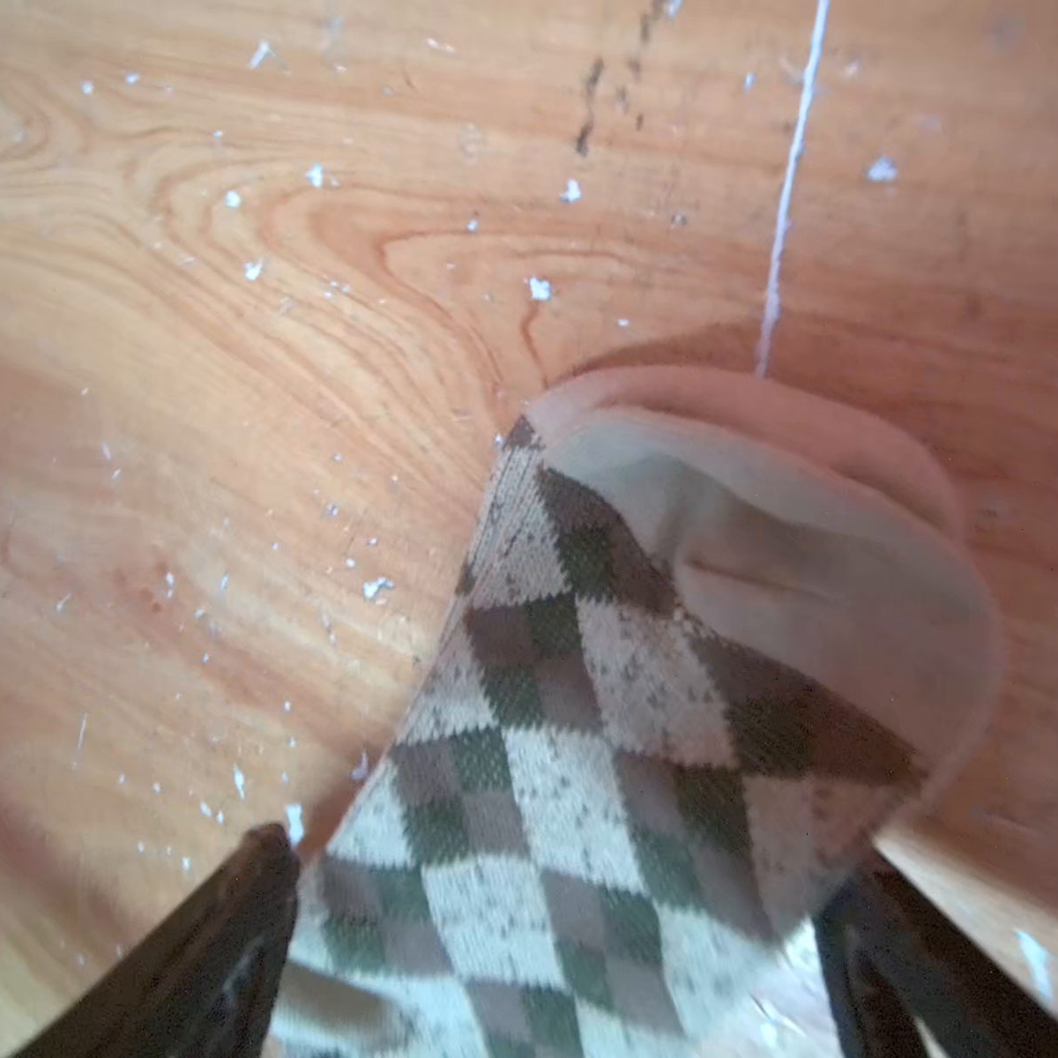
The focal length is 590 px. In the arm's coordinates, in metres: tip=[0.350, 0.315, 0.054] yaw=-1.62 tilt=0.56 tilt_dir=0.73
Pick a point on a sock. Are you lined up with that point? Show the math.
Sock: pixel (553, 733)
Where the gripper would land: (585, 794)
Offset right in the picture ≈ -0.006 m
Offset up in the picture ≈ 0.010 m
Picture right, in the arm's axes = (cos(yaw), sin(yaw)) = (cos(-1.62), sin(-1.62)) = (-0.049, -0.999)
Picture up, in the arm's axes = (-sin(yaw), cos(yaw)) = (0.999, -0.049)
Move = offset right × picture right + offset up × picture up = -0.006 × (-0.049, -0.999) + 0.010 × (0.999, -0.049) = (0.010, 0.006) m
Goal = tip + move = (0.350, 0.315) + (0.010, 0.006) = (0.360, 0.321) m
Distance to move = √(0.010² + 0.006²) = 0.012 m
Lined up (within 0.02 m)? 0.012 < 0.02, so yes
